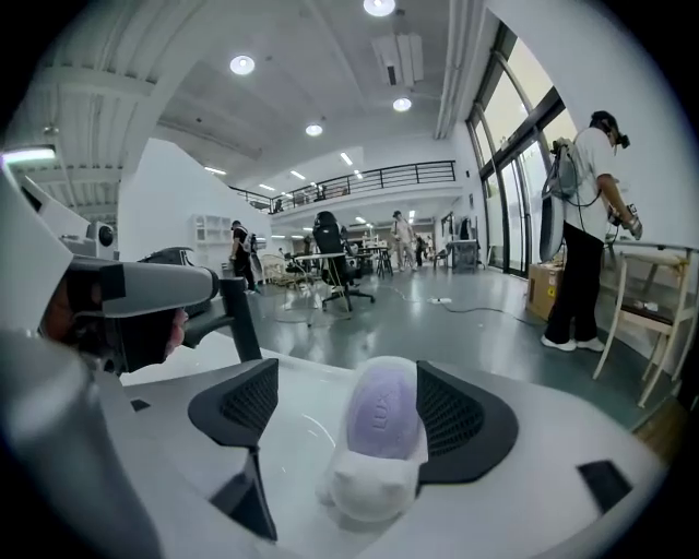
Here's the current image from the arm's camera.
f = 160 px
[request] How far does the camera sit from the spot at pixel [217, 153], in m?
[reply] approx. 4.525 meters
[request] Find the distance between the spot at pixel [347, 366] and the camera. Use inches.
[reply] approx. 36.4 inches
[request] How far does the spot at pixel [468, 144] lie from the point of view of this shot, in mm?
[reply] approx. 3149 millimeters
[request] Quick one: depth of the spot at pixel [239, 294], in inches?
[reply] approx. 9.2 inches
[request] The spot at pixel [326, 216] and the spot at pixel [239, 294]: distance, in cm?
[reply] approx. 161.1 centimeters
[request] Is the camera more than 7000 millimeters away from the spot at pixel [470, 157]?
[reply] no
